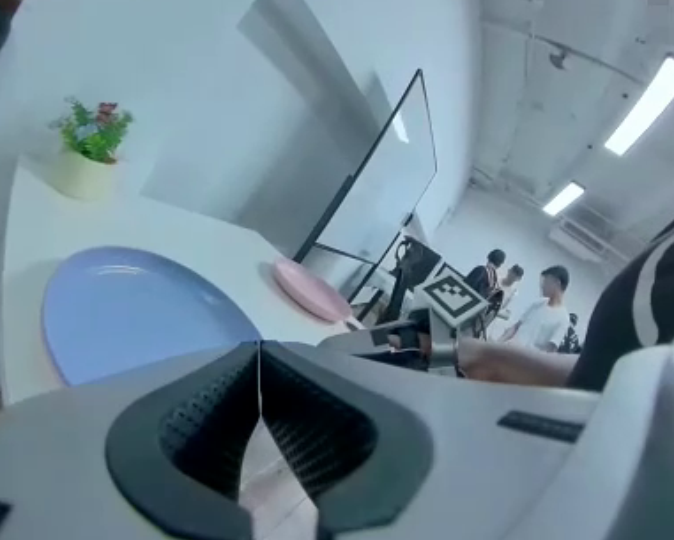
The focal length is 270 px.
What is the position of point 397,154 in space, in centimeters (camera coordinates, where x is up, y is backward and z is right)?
(57.0, -131.7, 32.9)

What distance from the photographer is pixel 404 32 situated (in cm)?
102.8

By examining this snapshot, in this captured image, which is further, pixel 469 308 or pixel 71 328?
pixel 469 308

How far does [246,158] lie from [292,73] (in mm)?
396

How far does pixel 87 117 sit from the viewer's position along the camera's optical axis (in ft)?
0.871

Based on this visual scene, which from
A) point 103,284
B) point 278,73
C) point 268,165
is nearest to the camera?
point 103,284

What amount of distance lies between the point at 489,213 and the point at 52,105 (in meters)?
6.034

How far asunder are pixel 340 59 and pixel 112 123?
2.826ft

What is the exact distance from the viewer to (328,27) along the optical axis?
0.680m

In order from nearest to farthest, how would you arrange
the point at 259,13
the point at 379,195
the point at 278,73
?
the point at 259,13 → the point at 278,73 → the point at 379,195

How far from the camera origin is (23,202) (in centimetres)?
20.1

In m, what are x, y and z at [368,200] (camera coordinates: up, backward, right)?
(0.345, -1.362, 0.170)

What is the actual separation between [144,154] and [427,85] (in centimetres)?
178.1

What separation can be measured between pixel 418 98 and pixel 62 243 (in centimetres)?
144.0

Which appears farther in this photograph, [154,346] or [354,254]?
[354,254]

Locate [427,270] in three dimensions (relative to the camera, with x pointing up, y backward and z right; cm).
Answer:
(-1.5, -301.5, 97.9)

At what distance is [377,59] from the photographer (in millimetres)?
986

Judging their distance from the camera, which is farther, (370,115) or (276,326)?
(370,115)

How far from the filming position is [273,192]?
1208mm

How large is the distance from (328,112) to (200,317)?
1.174 metres

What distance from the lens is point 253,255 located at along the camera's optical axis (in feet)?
2.433

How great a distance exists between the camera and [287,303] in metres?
0.624

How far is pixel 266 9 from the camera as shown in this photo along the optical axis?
60.4 cm
